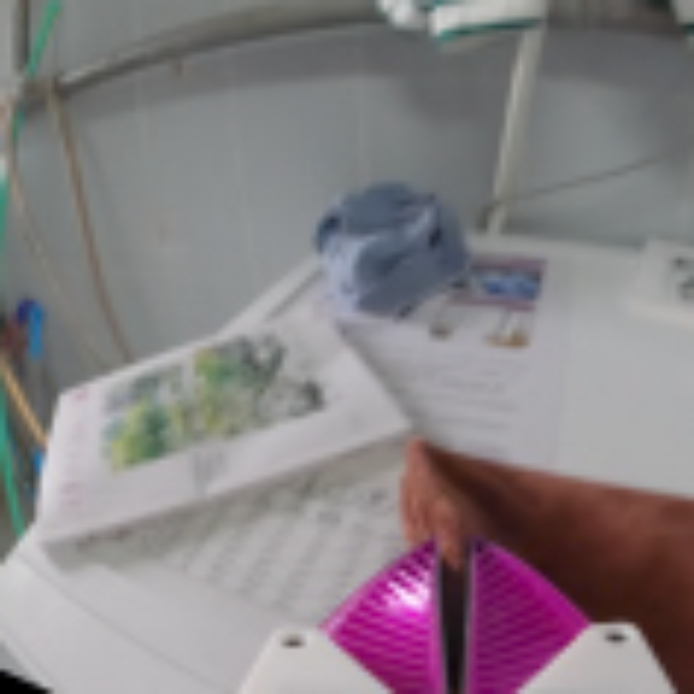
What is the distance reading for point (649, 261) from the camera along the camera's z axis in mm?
454

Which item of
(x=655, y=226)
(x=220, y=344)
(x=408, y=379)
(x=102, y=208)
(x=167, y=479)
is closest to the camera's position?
(x=167, y=479)

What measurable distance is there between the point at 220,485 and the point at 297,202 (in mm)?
510

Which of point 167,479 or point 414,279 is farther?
point 414,279

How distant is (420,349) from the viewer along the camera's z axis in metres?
0.386

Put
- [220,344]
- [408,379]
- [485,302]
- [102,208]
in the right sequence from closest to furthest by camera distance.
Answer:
[408,379]
[220,344]
[485,302]
[102,208]

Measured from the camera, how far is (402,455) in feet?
0.949

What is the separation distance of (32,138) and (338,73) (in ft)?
2.545

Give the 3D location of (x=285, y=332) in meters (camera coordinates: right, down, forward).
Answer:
(-0.049, -0.012, 0.403)

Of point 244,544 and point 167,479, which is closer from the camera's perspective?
point 244,544

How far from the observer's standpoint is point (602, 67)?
0.443m

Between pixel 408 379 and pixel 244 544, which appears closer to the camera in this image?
pixel 244 544

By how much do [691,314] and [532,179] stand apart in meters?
0.253

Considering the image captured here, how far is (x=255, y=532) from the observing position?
0.253 m

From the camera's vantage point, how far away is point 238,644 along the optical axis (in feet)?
0.646

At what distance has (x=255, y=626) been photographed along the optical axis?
0.205m

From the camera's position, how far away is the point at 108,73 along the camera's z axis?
0.640 m

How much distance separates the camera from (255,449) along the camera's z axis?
11.62 inches

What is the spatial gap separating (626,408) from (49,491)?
0.374 metres

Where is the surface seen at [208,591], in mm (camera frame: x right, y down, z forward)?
(-71, 116, 222)

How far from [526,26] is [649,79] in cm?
24.9

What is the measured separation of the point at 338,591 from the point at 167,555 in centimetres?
9.4

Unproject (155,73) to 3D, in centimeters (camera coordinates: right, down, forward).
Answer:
(-32.5, -42.7, 69.6)
